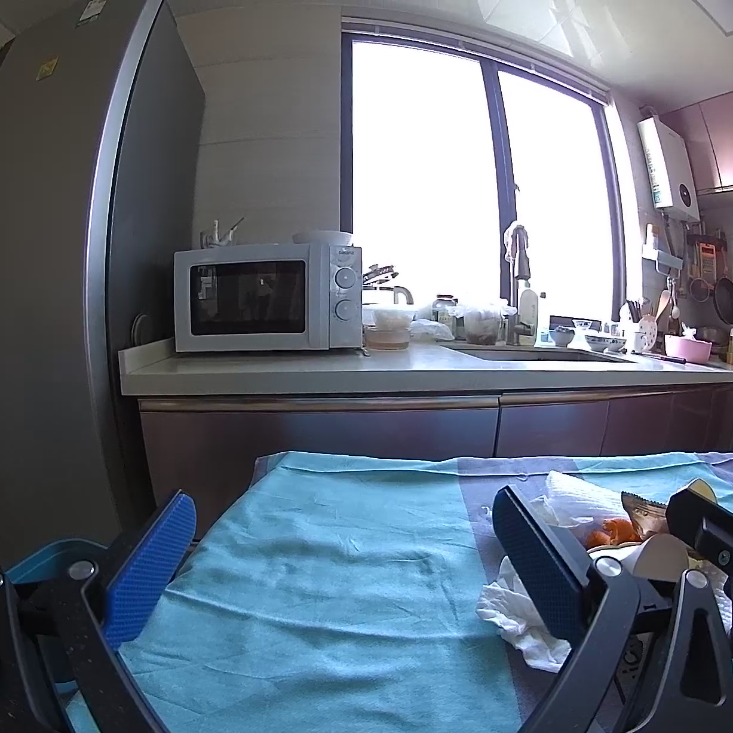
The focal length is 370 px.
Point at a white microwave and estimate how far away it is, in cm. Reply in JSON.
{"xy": [284, 295], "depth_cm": 82.4}
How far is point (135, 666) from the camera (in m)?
0.143
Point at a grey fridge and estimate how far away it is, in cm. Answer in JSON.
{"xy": [85, 187], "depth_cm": 45.8}
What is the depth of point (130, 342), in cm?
68.7
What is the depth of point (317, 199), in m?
1.141
